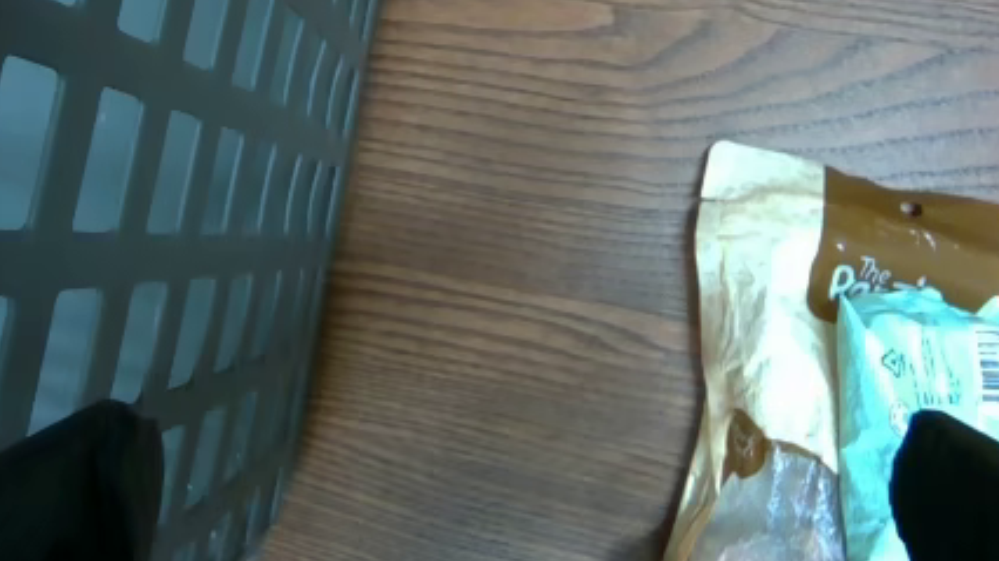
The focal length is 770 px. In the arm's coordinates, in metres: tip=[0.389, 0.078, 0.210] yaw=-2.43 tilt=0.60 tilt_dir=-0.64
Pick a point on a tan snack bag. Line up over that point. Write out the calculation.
Tan snack bag: at (791, 343)
Going straight down, the gripper lands at: (583, 329)
Offset right in the picture ≈ 0.072 m
Offset up in the picture ≈ 0.000 m
Picture right, in the arm's axes = (cos(yaw), sin(yaw)) = (cos(-2.43), sin(-2.43)) = (-0.757, -0.653)
Picture up, in the arm's axes = (-sin(yaw), cos(yaw)) = (0.653, -0.757)
Move = offset right · picture right + offset up · picture up = 0.072 · (-0.757, -0.653) + 0.000 · (0.653, -0.757) = (-0.055, -0.047) m
Target = tip + move = (0.389, 0.078) + (-0.055, -0.047) = (0.334, 0.031) m
Distance to move = √((-0.055)² + (-0.047)²) = 0.072 m
Lined up before the move (within 0.02 m)? 0.072 ≥ 0.02, so no
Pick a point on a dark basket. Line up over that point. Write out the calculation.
Dark basket: at (43, 132)
Going straight down, the gripper lands at: (583, 329)
Offset right in the picture ≈ -0.073 m
Offset up in the picture ≈ 0.042 m
Picture right, in the arm's axes = (cos(yaw), sin(yaw)) = (cos(-2.43), sin(-2.43)) = (-0.757, -0.653)
Picture up, in the arm's axes = (-sin(yaw), cos(yaw)) = (0.653, -0.757)
Move = offset right · picture right + offset up · picture up = -0.073 · (-0.757, -0.653) + 0.042 · (0.653, -0.757) = (0.083, 0.016) m
Target = tip + move = (0.389, 0.078) + (0.083, 0.016) = (0.472, 0.094) m
Distance to move = √(0.083² + 0.016²) = 0.085 m
Lined up before the move (within 0.02 m)? 0.085 ≥ 0.02, so no
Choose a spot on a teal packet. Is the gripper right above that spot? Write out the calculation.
Teal packet: at (955, 374)
Going straight down, the gripper lands at: (583, 329)
Offset right in the picture ≈ 0.123 m
Offset up in the picture ≈ -0.009 m
Picture right, in the arm's axes = (cos(yaw), sin(yaw)) = (cos(-2.43), sin(-2.43)) = (-0.757, -0.653)
Picture up, in the arm's axes = (-sin(yaw), cos(yaw)) = (0.653, -0.757)
Move = offset right · picture right + offset up · picture up = 0.123 · (-0.757, -0.653) + (-0.009) · (0.653, -0.757) = (-0.099, -0.074) m
Target = tip + move = (0.389, 0.078) + (-0.099, -0.074) = (0.290, 0.004) m
Distance to move = √((-0.099)² + (-0.074)²) = 0.124 m
Lined up (within 0.02 m)? 0.124 ≥ 0.02, so no
